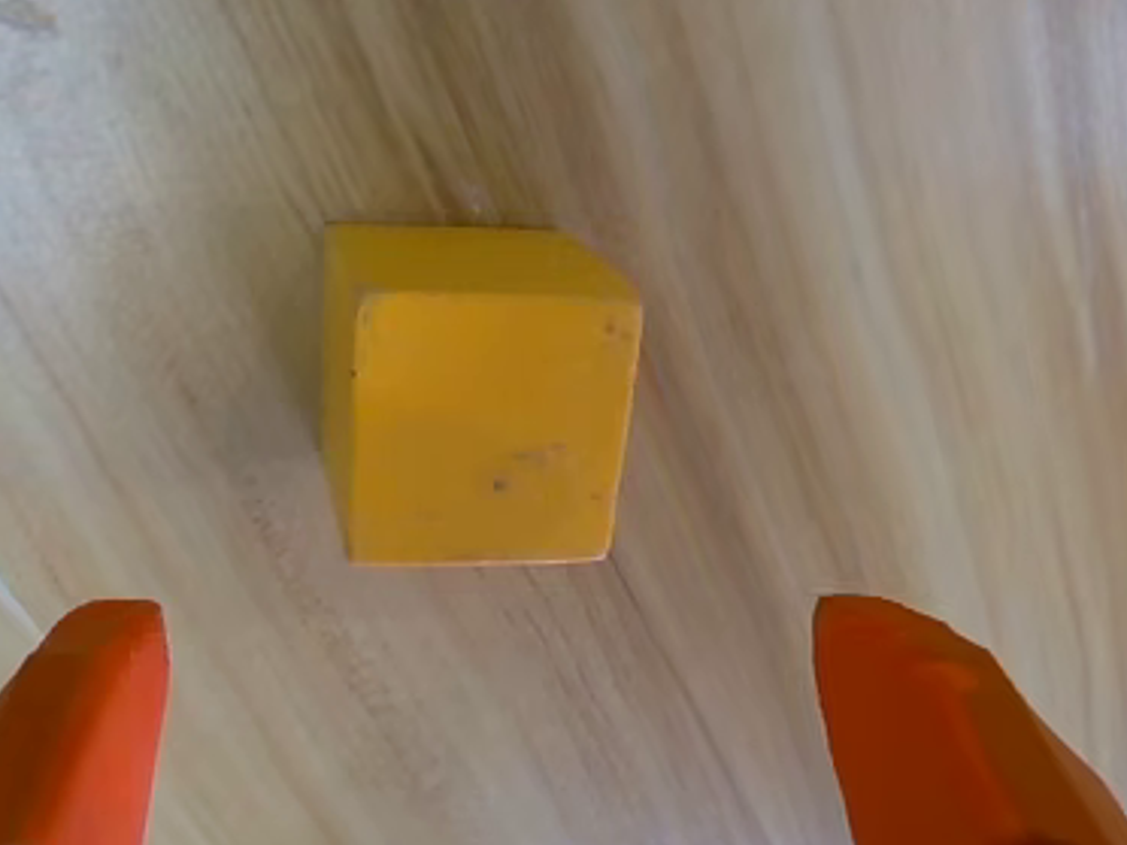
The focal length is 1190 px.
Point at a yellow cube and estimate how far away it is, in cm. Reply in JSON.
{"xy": [477, 395], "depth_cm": 16.2}
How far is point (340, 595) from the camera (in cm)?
21.8
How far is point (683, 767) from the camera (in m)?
0.26
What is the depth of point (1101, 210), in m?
0.21
